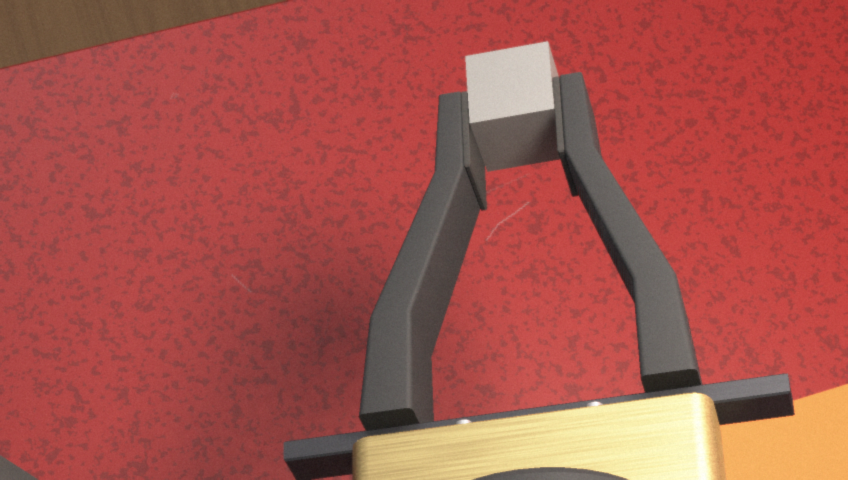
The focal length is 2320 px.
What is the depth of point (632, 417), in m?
0.581
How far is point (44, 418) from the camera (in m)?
0.771
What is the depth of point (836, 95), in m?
0.854
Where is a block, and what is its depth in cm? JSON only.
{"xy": [513, 105], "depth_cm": 64.6}
